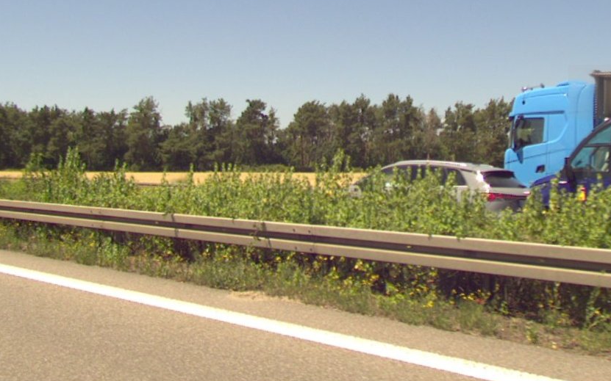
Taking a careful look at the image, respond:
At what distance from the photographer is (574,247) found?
5.96 meters

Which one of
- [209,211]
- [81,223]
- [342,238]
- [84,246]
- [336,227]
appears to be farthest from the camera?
[84,246]

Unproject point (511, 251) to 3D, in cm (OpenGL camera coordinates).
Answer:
(176, -50, -630)

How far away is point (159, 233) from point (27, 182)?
6269mm

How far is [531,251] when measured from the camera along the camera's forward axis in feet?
20.4

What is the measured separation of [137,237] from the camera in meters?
10.6

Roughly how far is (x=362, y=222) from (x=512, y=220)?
1567mm

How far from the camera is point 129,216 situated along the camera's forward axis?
993 cm

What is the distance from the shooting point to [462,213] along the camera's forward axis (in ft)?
25.8

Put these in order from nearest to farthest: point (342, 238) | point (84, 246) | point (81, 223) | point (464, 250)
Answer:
1. point (464, 250)
2. point (342, 238)
3. point (81, 223)
4. point (84, 246)

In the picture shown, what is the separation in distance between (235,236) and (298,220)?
2.97 feet

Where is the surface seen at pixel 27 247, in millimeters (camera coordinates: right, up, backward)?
(-4319, -849, -11484)

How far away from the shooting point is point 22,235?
1167 cm

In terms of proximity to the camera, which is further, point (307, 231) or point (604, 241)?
point (307, 231)

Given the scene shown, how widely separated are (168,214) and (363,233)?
307cm

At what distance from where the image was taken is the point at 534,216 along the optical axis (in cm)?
777

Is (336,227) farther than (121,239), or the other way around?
(121,239)

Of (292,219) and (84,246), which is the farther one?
(84,246)

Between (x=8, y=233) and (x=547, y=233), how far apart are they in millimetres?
8755

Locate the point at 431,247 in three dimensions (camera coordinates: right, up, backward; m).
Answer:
(1.18, -0.51, -6.86)

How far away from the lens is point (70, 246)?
1136 cm

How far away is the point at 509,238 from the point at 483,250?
269 mm

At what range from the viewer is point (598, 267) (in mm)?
5863
